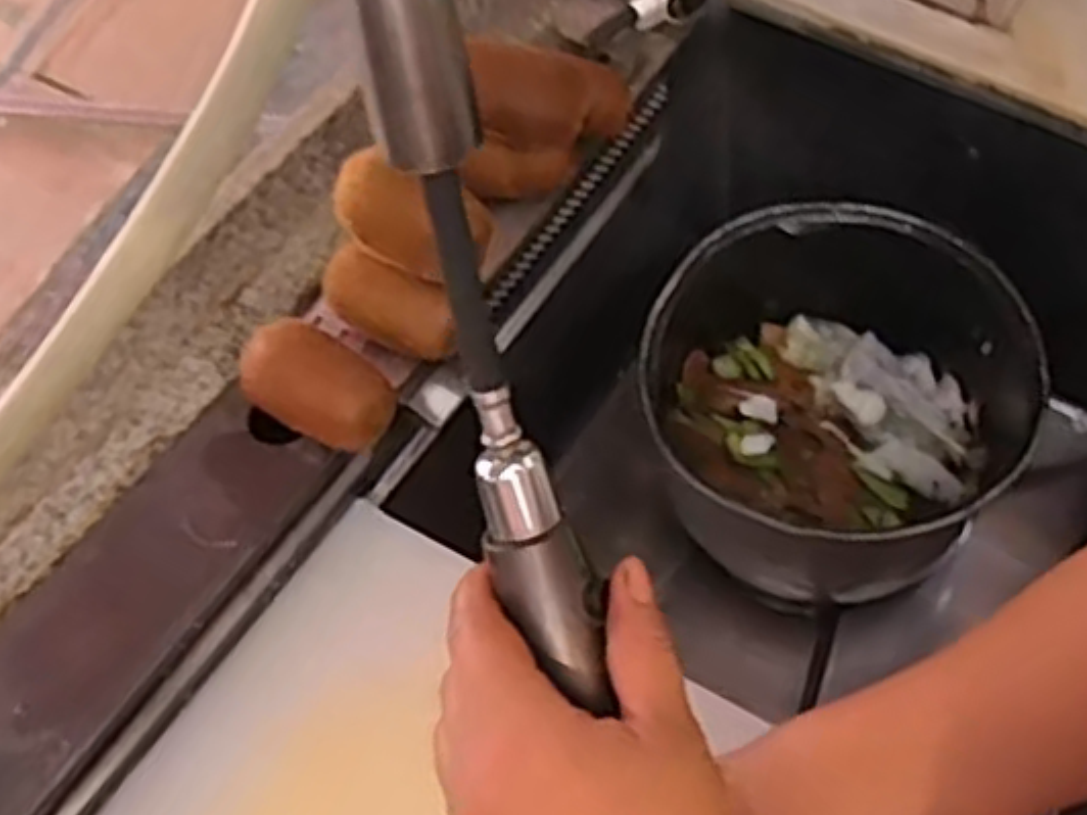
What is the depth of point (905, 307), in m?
0.716
